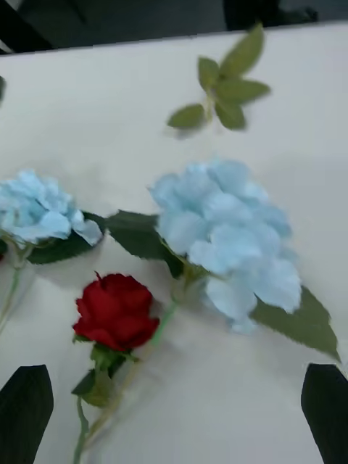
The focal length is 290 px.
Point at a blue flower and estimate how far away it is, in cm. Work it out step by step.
Location: (219, 218)
Endpoints: (183, 173), (289, 312)
Apparent span = sqrt((289 - 183)^2 + (312 - 173)^2) = 175 px
Real span: about 10.8 cm
Depth = focal length * real span / apparent span = 290 * 10.8 / 175 = 17.9 cm
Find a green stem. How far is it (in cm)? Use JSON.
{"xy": [85, 428], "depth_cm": 27.2}
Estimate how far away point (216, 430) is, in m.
0.245
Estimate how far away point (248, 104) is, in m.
0.320
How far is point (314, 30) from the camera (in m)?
0.314
